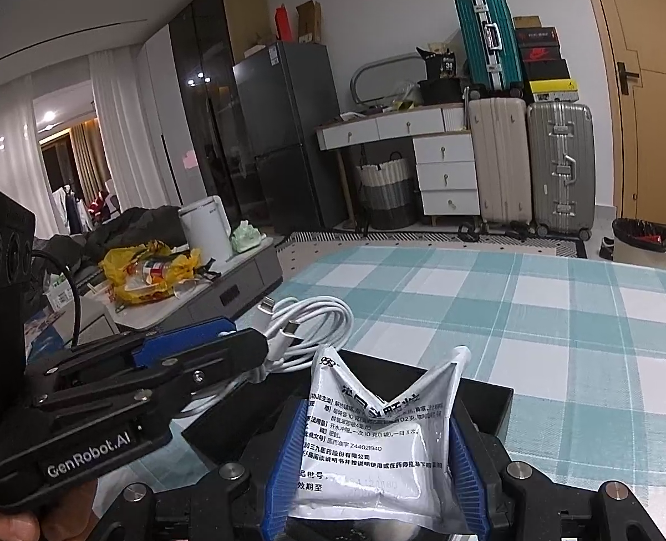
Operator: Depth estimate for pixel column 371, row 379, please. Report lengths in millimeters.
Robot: ~224 mm
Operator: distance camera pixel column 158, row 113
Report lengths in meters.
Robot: ~2.87 m
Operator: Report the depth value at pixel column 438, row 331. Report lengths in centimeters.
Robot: ~35 cm
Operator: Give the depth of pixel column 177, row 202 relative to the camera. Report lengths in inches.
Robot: ~129 in
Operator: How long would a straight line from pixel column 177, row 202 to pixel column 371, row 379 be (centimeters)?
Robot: ~358 cm
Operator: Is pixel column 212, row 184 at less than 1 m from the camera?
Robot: no
